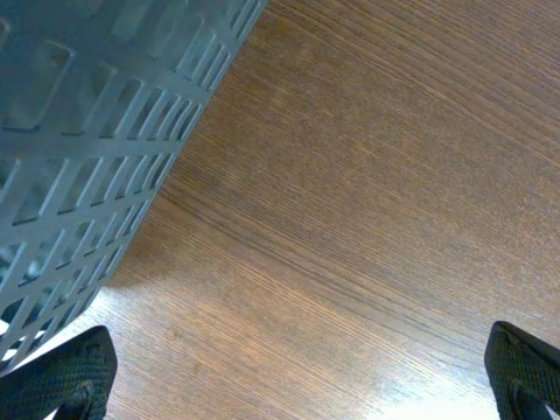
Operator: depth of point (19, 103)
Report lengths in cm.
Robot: About 10.6 cm.
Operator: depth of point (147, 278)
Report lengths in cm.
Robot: About 32.1 cm.
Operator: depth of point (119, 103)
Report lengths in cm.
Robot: About 15.2 cm.
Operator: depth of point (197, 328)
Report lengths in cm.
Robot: About 31.8 cm.
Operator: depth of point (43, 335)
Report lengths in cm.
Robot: About 22.9 cm.
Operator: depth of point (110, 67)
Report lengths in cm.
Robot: About 13.4 cm.
